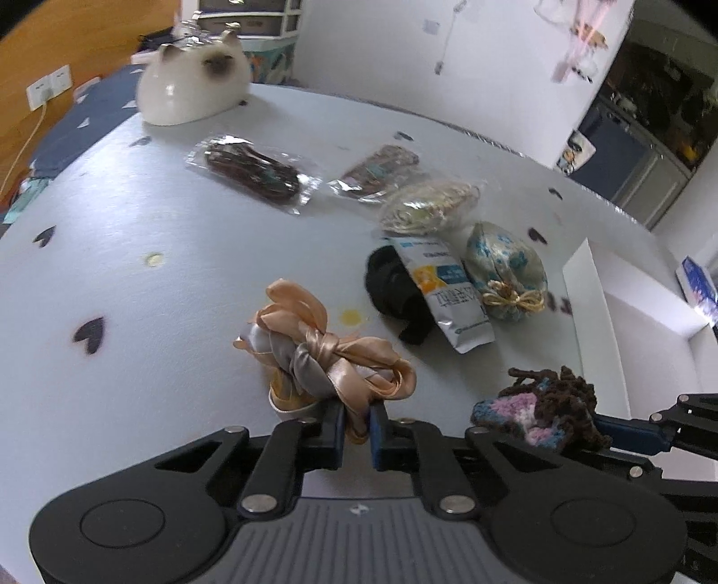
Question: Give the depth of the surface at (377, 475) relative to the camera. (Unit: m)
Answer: Estimated at 0.18 metres.

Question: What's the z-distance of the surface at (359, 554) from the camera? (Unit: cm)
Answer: The camera is 5 centimetres from the surface at (359, 554).

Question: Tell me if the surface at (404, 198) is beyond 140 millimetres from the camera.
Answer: Yep

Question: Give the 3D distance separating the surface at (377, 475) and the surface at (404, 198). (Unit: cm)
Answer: Roughly 21 centimetres.

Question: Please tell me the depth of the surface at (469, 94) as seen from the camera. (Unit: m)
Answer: That's 1.01 metres.

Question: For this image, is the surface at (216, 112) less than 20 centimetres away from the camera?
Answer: Nope

